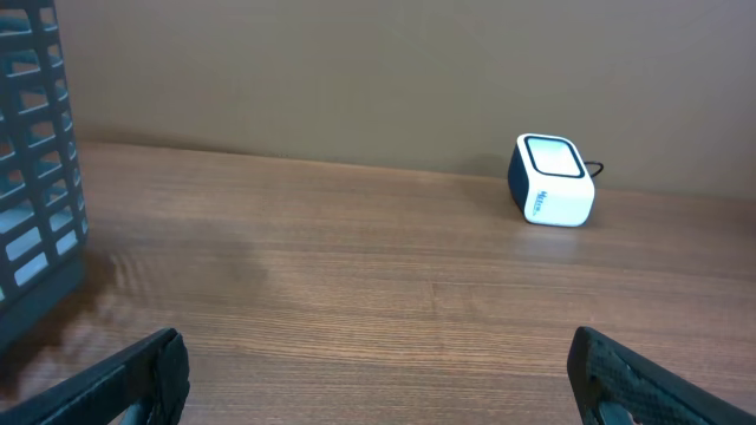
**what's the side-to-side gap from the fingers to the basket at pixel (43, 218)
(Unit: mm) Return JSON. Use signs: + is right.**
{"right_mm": -242}

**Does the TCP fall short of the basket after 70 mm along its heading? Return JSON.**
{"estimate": true}

